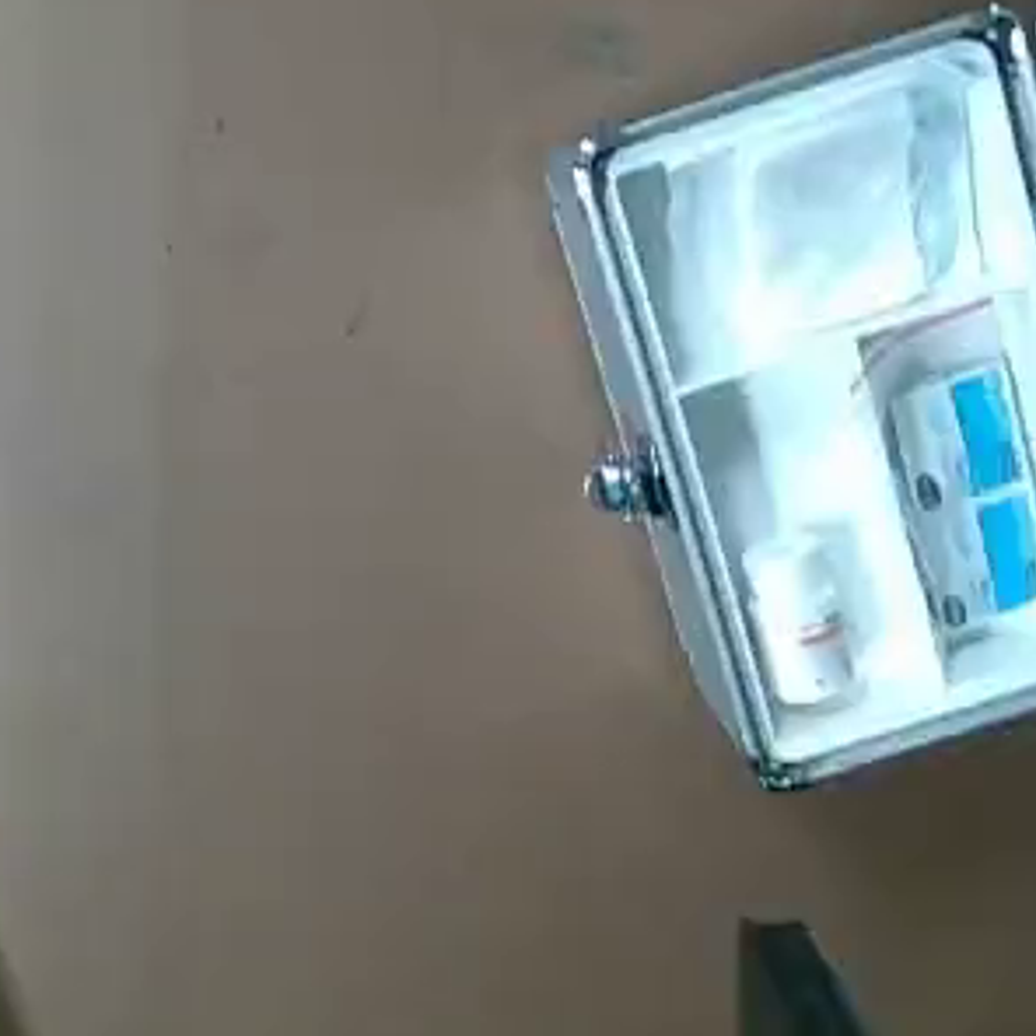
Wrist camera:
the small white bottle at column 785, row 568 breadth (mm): 31
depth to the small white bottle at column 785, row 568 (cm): 50
